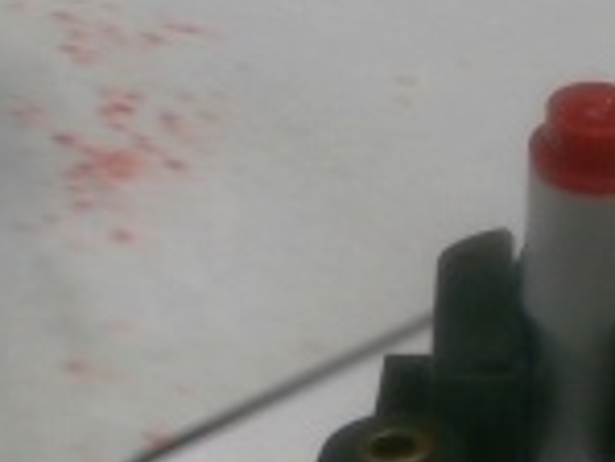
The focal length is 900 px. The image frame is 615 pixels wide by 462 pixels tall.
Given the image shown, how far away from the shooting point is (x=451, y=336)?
0.266 feet

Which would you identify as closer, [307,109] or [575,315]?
[575,315]

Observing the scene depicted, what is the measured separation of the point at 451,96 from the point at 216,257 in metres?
0.102

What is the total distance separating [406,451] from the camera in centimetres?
7.2

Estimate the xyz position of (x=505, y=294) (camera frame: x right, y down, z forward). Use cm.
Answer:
(2.0, 0.6, 8.8)

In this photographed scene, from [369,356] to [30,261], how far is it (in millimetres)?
93

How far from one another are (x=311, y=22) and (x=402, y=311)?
14.8 cm

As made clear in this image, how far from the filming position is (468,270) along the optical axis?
0.093m

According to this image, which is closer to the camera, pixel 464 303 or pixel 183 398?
pixel 464 303

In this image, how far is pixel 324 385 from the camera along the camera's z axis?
0.661 ft

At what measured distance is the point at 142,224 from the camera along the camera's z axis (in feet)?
0.830

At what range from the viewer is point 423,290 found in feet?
0.745

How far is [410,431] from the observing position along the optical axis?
0.236 feet

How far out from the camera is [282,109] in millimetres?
292

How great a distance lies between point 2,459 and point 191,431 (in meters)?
0.038

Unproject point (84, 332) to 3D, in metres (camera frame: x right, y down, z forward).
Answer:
(-0.051, 0.024, 0.225)

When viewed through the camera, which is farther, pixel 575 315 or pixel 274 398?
pixel 274 398

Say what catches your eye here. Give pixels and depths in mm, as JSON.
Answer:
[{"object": "red marker", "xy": [584, 286], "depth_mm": 80}]
